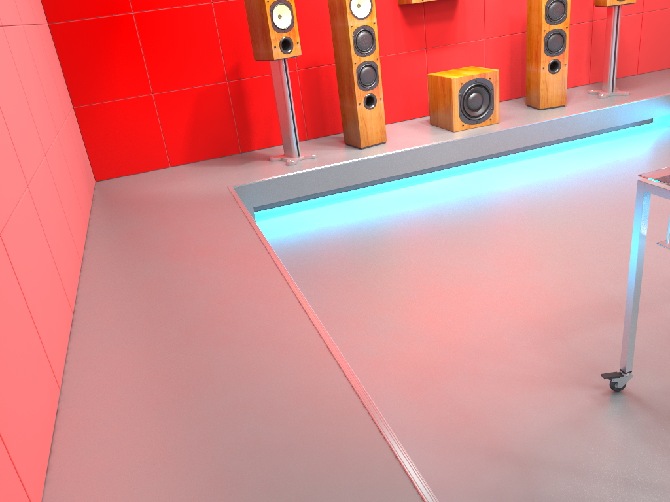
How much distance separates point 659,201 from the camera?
3.08 m

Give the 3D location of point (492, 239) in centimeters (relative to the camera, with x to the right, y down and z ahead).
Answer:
(79, -6, 290)

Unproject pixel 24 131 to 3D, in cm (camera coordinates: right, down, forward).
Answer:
(-112, -43, 210)

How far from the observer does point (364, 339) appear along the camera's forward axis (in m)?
2.22

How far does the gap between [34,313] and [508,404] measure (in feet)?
4.66

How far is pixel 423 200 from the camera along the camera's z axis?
3524 mm

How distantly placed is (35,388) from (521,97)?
4295 millimetres

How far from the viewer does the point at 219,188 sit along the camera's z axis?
3.41 m

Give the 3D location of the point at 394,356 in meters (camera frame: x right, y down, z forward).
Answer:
(0.22, 0.38, 2.09)

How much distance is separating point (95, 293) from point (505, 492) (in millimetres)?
1667

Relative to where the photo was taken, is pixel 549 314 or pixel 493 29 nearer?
pixel 549 314

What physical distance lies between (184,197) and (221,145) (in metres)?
0.88

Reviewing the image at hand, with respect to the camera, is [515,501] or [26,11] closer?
[515,501]

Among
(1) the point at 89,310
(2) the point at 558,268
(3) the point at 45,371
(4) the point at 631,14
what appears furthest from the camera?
(4) the point at 631,14

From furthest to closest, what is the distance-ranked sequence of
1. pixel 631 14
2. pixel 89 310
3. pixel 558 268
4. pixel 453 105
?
pixel 631 14
pixel 453 105
pixel 558 268
pixel 89 310

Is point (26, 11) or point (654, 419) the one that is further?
point (26, 11)

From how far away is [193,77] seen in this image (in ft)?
12.7

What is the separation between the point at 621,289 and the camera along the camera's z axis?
232 centimetres

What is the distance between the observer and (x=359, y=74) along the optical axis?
144 inches

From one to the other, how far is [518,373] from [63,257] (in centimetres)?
172

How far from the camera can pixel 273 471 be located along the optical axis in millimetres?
1312

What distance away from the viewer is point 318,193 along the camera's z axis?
12.5ft

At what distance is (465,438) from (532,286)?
0.95m
